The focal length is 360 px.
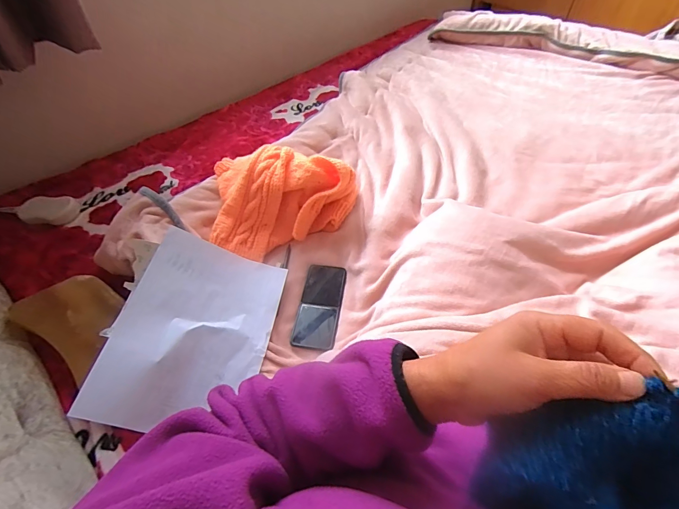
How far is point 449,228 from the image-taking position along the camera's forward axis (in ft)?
2.023

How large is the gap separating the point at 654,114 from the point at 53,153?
162.6 centimetres

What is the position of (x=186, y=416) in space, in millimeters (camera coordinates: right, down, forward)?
(-122, 129, 289)

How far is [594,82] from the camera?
1060mm

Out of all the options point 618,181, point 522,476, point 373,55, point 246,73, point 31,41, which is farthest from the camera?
point 246,73

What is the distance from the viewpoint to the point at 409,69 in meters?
1.122

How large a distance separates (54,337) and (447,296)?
605 mm

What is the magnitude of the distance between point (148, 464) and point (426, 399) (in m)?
0.198

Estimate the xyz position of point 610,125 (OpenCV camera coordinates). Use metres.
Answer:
(0.694, -0.331, 0.929)

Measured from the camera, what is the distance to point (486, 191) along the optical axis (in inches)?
31.64

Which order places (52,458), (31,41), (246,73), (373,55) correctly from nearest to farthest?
(52,458) → (31,41) → (373,55) → (246,73)

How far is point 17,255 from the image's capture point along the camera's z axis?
68.2 centimetres

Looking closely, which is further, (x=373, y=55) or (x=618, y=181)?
(x=373, y=55)

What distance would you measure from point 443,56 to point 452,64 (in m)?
0.063

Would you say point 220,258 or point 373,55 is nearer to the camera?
point 220,258

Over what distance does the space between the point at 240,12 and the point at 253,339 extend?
1179mm

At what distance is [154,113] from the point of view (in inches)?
53.16

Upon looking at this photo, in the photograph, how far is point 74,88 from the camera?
3.033ft

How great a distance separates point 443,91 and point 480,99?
107mm

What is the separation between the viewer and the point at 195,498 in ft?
0.659

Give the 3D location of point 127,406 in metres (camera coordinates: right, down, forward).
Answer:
(-0.267, 0.191, 0.455)

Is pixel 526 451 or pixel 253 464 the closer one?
pixel 526 451

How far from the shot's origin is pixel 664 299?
20.47 inches
